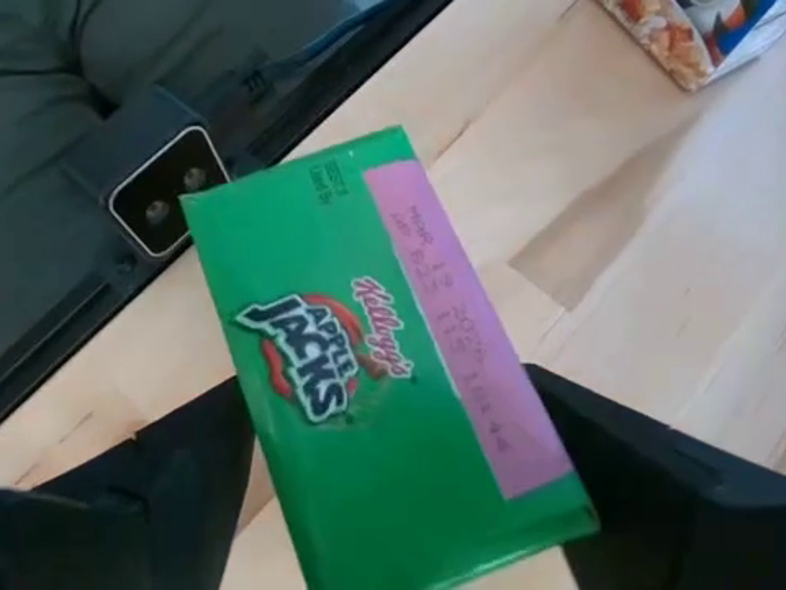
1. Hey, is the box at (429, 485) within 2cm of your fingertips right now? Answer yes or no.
no
